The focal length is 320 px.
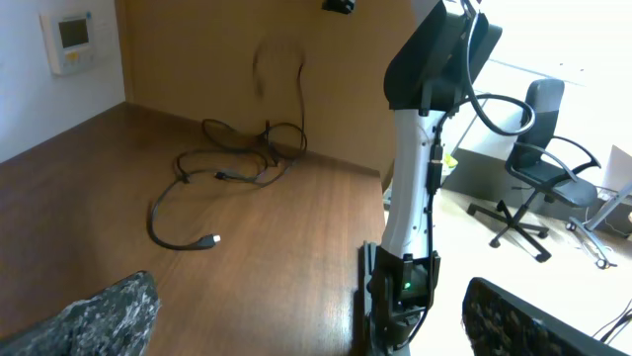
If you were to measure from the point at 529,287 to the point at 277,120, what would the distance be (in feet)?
6.805

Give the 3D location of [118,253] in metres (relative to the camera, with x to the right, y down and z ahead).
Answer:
(-0.333, 0.125, 0.534)

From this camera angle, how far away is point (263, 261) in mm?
593

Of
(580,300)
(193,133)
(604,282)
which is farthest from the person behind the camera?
(604,282)

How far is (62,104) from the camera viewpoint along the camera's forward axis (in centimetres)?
75.5

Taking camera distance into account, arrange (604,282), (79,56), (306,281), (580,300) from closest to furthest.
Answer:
(306,281), (79,56), (580,300), (604,282)

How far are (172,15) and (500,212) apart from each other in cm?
285.4

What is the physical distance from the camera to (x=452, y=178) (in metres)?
2.827

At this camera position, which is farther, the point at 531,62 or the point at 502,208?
the point at 502,208

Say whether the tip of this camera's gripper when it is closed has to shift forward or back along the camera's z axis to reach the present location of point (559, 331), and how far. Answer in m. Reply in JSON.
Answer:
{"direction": "back", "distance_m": 0.031}

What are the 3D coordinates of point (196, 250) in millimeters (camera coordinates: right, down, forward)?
(-218, 129, 578)

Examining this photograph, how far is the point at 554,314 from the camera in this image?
191.9 cm

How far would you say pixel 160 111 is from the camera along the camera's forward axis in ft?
3.238

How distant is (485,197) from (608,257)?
103.1 cm

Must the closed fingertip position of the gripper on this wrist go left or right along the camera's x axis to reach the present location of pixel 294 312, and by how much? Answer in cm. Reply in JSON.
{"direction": "left", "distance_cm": 3.5}

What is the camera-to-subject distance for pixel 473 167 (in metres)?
2.741

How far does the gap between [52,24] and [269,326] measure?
0.753 meters

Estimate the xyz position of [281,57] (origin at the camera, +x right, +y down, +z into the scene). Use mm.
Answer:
(-93, -323, 854)

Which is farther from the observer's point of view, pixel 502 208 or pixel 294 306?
pixel 502 208

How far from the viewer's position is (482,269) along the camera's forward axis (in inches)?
83.00

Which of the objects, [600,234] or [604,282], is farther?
[600,234]

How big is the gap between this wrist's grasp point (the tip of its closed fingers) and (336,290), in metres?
0.512

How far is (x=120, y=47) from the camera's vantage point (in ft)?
2.966

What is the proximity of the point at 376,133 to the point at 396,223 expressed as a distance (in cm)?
52.7

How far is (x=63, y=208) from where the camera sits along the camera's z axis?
0.586 m

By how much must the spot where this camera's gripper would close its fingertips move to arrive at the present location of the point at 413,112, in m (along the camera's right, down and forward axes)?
(0.122, -0.117, 0.307)

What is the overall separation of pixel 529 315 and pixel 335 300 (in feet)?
1.719
